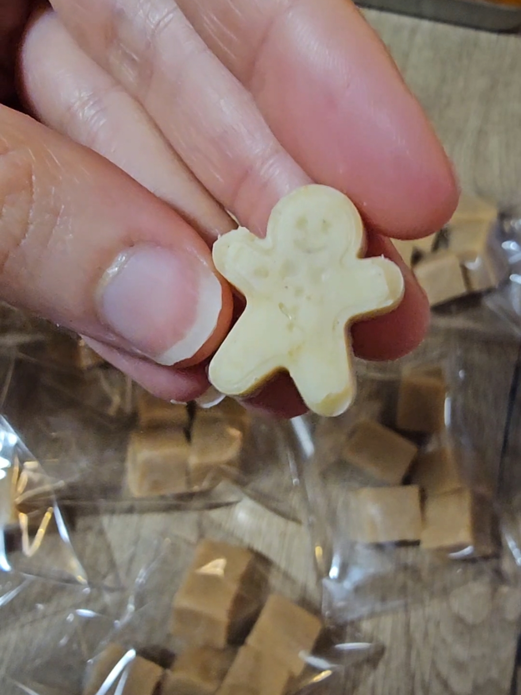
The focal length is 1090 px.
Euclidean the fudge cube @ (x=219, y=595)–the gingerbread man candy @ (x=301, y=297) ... 7cm
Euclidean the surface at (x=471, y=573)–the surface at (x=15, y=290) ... 10cm
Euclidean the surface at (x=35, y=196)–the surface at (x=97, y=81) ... 5cm
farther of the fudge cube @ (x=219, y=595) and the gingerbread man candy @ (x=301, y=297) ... the fudge cube
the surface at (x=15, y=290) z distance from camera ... 15cm
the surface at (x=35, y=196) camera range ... 15cm
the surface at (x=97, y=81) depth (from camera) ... 19cm
